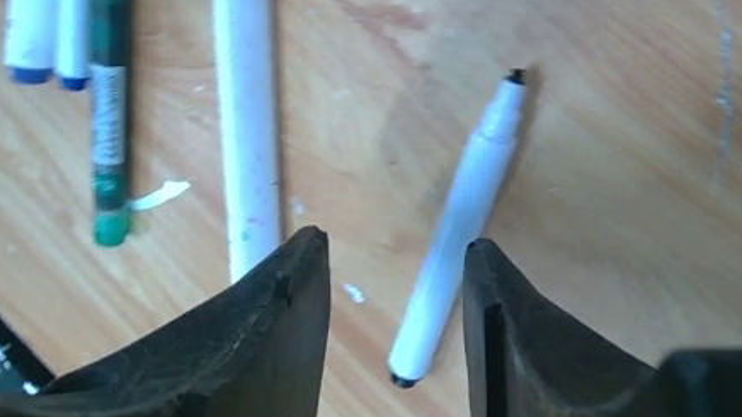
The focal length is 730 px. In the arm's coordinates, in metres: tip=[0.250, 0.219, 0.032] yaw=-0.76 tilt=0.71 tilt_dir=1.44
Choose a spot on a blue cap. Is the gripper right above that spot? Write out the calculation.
Blue cap: pixel (22, 75)
Going straight down, the gripper lands at: (439, 210)
Offset right in the image ≈ -0.129 m
Offset up in the image ≈ 0.021 m
Image right, in the arm's axes = (cos(yaw), sin(yaw)) = (cos(-0.76), sin(-0.76)) = (0.725, -0.689)
Image up, in the arm's axes = (-sin(yaw), cos(yaw)) = (0.689, 0.725)
Move = offset right * image right + offset up * image up = -0.129 * (0.725, -0.689) + 0.021 * (0.689, 0.725) = (-0.079, 0.104) m
Goal = tip + move = (0.250, 0.219) + (-0.079, 0.104) = (0.171, 0.323) m
Distance to move = sqrt((-0.079)^2 + 0.104^2) = 0.131 m
Lined up (within 0.02 m)? 0.131 >= 0.02, so no
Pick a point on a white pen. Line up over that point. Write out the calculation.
White pen: pixel (487, 154)
Going straight down, the gripper lands at: (439, 210)
Offset right in the image ≈ 0.015 m
Offset up in the image ≈ 0.017 m
Image right, in the arm's axes = (cos(yaw), sin(yaw)) = (cos(-0.76), sin(-0.76)) = (0.725, -0.689)
Image up, in the arm's axes = (-sin(yaw), cos(yaw)) = (0.689, 0.725)
Move = offset right * image right + offset up * image up = 0.015 * (0.725, -0.689) + 0.017 * (0.689, 0.725) = (0.023, 0.002) m
Goal = tip + move = (0.250, 0.219) + (0.023, 0.002) = (0.273, 0.221) m
Distance to move = sqrt(0.023^2 + 0.002^2) = 0.023 m
Lined up already (within 0.02 m)? 0.023 >= 0.02, so no
